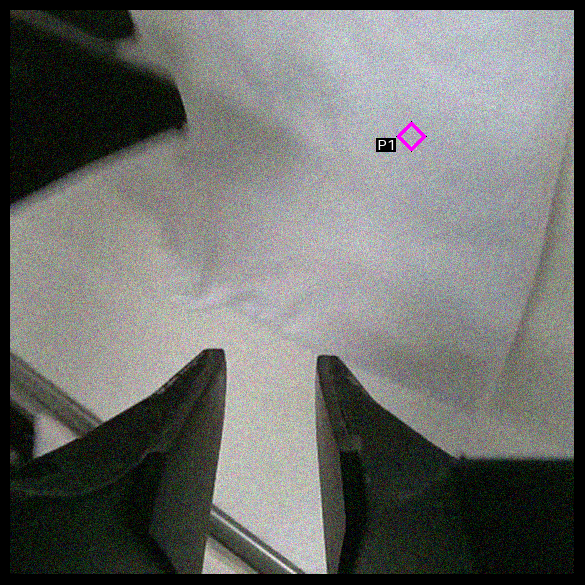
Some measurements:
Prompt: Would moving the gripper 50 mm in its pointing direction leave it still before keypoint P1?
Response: yes

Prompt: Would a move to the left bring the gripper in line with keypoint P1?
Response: no

